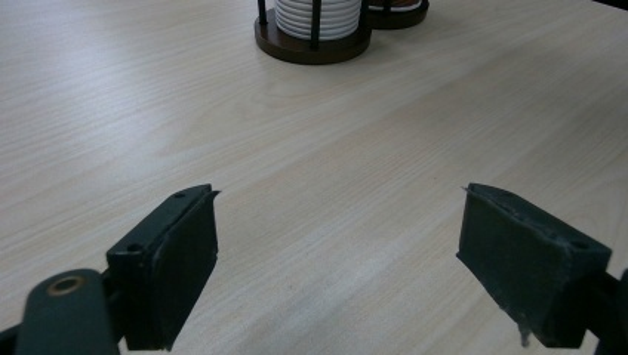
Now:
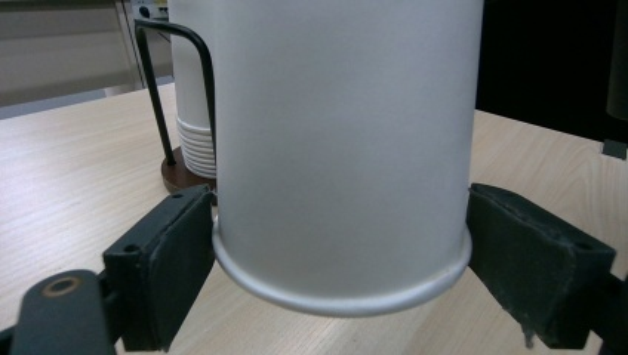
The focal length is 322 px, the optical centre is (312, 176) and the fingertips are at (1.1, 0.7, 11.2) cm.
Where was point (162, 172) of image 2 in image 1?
[254, 30]
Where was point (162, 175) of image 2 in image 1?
[254, 33]
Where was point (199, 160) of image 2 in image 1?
[293, 17]
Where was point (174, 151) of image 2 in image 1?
[267, 11]
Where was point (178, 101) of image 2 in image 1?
out of view
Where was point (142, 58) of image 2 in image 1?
out of view
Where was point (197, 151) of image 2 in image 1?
[292, 7]
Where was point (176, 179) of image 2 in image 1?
[268, 38]
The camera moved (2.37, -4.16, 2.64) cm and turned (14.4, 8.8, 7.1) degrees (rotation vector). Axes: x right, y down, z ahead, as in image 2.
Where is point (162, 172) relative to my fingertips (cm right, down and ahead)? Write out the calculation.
Same point in image 1: (254, 30)
Lens distortion: small
With the camera's turn undone = (254, 30) rotated by (-14.4, -8.8, -7.1) degrees = (195, 126)
Disparity in y = 126 − 172 = -46 px
Pixels from centre = 126 − 176 = -50 px
Depth = (focal length × move down − pixels from centre × move ahead) / disparity = (322 × (-4.16) − (-50) × 2.64) / (-46) = (-1339.52 − (-132)) / (-46) = -1207.52 / (-46) = 26.3 cm
Right of the camera ≈ -12.4 cm
Down from the camera ≈ -0.4 cm
Offset = (right, down, depth) − fingertips = (-12.4, -0.4, 26.3) − (1.1, 0.7, 11.2) = (-13.5, -1.1, 15.1) cm
Would the fingertips close on that exact spot? no
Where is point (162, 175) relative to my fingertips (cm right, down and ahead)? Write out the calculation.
Same point in image 1: (254, 33)
Lens distortion: small
With the camera's turn undone = (254, 33) rotated by (-14.4, -8.8, -7.1) degrees = (195, 129)
Disparity in y = 129 − 175 = -46 px
Pixels from centre = 129 − 176 = -47 px
Depth = (focal length × move down − pixels from centre × move ahead) / disparity = (322 × (-4.16) − (-47) × 2.64) / (-46) = (-1339.52 − (-124.08)) / (-46) = -1215.44 / (-46) = 26.4 cm
Right of the camera ≈ -12.5 cm
Down from the camera ≈ -0.1 cm
Offset = (right, down, depth) − fingertips = (-12.5, -0.1, 26.4) − (1.1, 0.7, 11.2) = (-13.6, -0.8, 15.2) cm
Would the fingertips close on that exact spot? no
